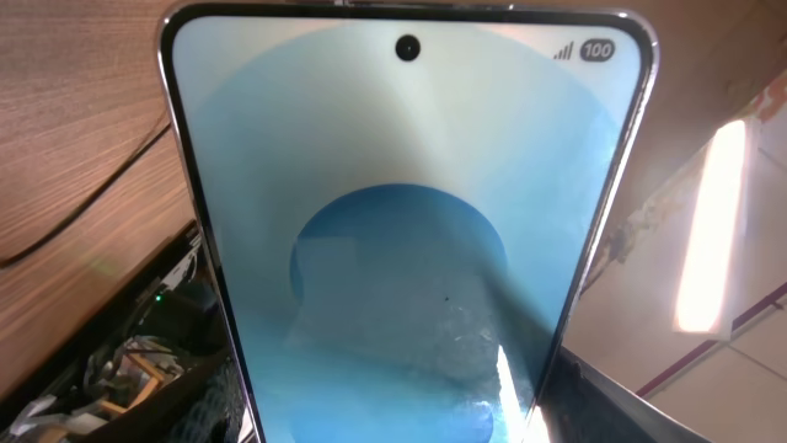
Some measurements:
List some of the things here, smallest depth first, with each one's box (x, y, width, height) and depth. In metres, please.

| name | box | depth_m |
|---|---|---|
| black cable | [0, 114, 171, 155] | 0.322 |
| white tube light | [674, 121, 75, 215] | 2.077 |

